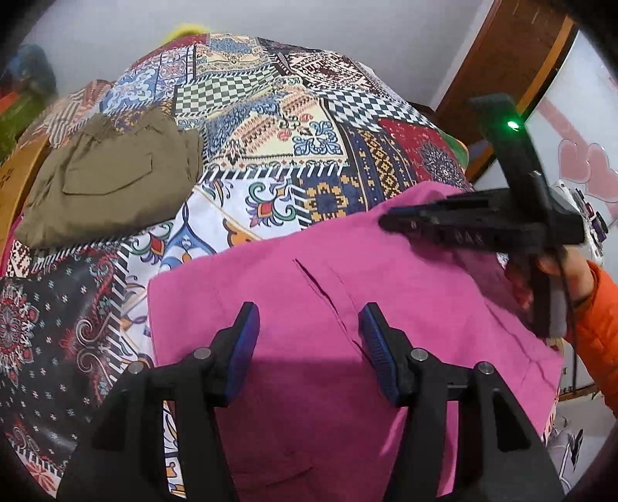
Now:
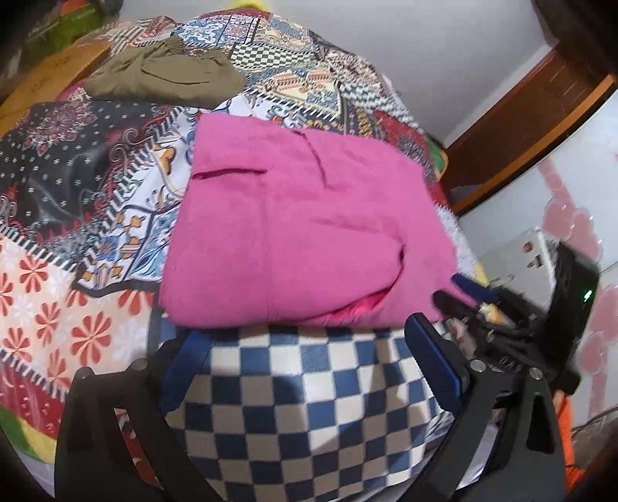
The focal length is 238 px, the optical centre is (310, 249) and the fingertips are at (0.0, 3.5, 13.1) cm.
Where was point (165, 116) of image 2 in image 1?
[111, 274]
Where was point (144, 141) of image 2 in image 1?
[104, 326]
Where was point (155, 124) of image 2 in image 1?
[105, 296]
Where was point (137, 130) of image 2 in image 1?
[88, 320]
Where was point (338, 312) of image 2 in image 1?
out of view
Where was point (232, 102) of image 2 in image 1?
[190, 210]
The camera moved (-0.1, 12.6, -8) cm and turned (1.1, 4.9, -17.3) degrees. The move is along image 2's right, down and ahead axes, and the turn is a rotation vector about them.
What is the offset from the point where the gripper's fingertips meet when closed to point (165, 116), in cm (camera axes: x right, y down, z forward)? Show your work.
In image 1: (111, 274)
Lens distortion: too large to triangulate
Estimated depth ≈ 20.4 cm
Right of the camera ≈ -16.6 cm
Down from the camera ≈ -15.3 cm
From the fingertips = (right, down, depth) − fingertips = (-16.6, -15.3, 20.4) − (0.0, 3.5, 13.1) = (-16.6, -18.8, 7.3) cm
Would closing now pinch that exact spot? no
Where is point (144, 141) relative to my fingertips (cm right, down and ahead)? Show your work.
In image 1: (104, 326)
Lens distortion: too large to triangulate
Estimated depth ≈ 19.0 cm
Right of the camera ≈ -17.9 cm
Down from the camera ≈ -11.6 cm
From the fingertips = (right, down, depth) − fingertips = (-17.9, -11.6, 19.0) − (0.0, 3.5, 13.1) = (-17.9, -15.1, 5.9) cm
Would closing now pinch that exact spot? no
